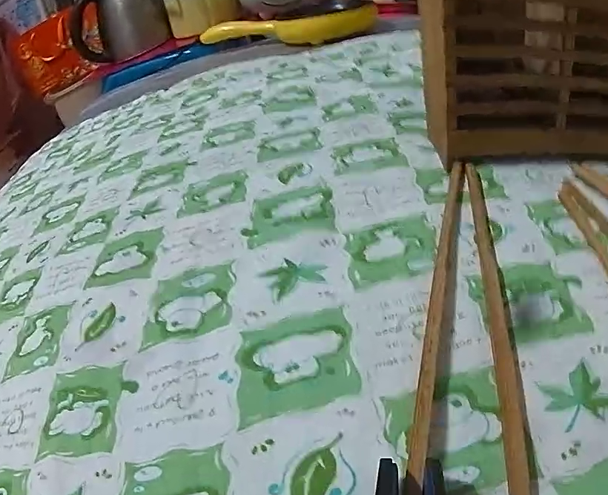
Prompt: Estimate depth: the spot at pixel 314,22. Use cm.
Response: 59.8

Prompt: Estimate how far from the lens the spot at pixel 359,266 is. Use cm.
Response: 19.8

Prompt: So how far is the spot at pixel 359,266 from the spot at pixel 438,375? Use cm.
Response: 6.6

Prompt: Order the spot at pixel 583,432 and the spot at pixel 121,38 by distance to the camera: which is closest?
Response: spot at pixel 583,432

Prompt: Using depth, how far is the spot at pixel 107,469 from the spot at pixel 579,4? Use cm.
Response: 30.2

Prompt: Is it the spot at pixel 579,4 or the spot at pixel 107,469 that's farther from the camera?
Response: spot at pixel 579,4

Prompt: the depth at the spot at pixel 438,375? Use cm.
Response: 14.5

